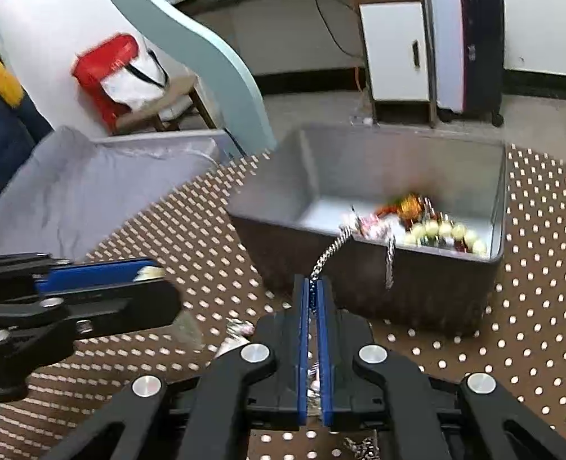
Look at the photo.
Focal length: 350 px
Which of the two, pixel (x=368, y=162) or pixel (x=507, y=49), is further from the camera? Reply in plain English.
That's pixel (x=507, y=49).
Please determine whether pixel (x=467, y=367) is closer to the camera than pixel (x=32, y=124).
Yep
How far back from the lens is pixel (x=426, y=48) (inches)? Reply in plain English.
Depth: 47.8 inches.
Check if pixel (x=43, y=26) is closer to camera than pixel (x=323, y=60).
Yep
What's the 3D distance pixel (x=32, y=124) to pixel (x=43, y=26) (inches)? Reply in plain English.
They're about 21.1 inches apart.
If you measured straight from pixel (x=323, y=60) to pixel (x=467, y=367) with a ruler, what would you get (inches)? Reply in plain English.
I get 87.3 inches.
